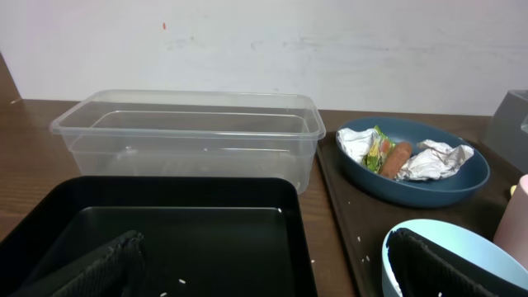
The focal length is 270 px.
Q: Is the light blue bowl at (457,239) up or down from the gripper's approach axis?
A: down
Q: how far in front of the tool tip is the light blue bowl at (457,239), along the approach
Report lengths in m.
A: 0.120 metres
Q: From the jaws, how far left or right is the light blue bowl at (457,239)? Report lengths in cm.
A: 18.4 centimetres to the right
